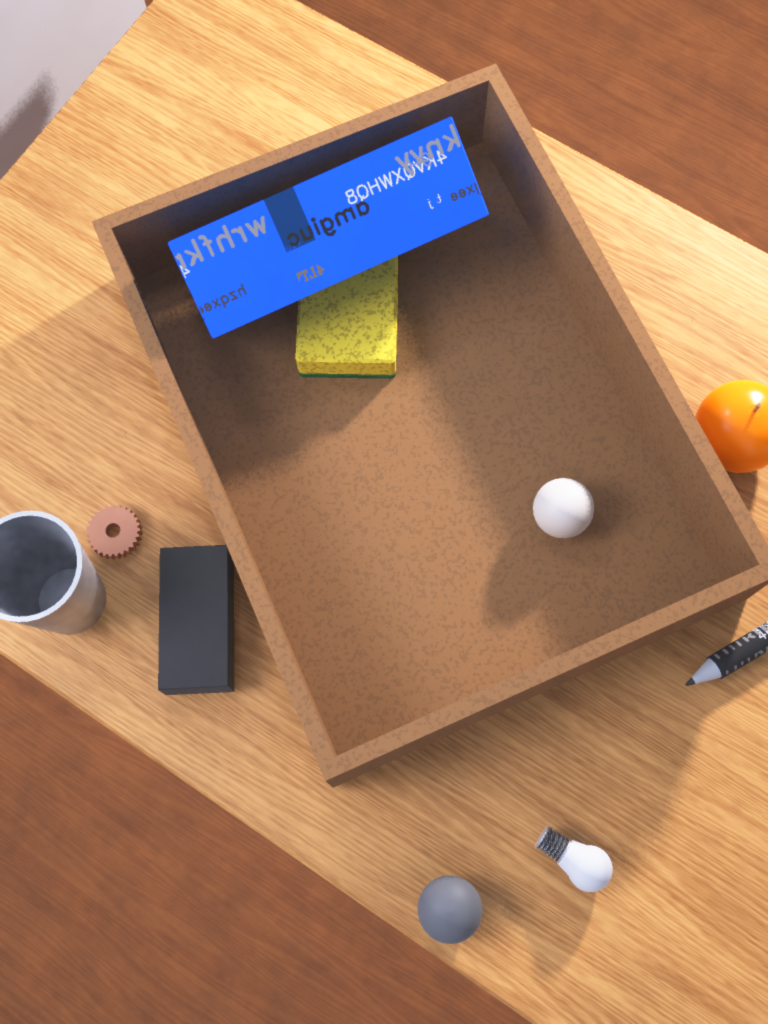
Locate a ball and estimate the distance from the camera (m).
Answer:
[563,508], 0.727 m

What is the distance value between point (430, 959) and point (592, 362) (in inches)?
37.47

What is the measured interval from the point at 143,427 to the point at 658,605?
0.374m

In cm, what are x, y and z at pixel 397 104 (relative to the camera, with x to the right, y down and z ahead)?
(0.9, -28.1, 77.8)

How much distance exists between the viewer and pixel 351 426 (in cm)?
78.7

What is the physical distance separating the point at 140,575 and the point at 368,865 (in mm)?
243

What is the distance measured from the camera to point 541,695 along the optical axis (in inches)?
28.90

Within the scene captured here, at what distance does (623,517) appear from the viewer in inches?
30.10

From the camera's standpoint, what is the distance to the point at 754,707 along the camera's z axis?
0.730 metres

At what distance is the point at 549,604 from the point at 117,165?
462 millimetres

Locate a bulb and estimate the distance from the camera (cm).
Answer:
(577, 860), 68.2 cm

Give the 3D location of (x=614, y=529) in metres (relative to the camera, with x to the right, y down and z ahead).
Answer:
(0.156, 0.012, 0.762)

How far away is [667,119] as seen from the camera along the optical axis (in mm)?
1809

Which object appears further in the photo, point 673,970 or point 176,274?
point 176,274

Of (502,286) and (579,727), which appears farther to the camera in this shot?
(502,286)

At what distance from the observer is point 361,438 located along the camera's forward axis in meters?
0.784

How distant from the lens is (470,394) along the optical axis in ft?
2.599

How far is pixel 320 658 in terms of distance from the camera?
74.1 centimetres

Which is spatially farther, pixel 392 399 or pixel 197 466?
pixel 392 399
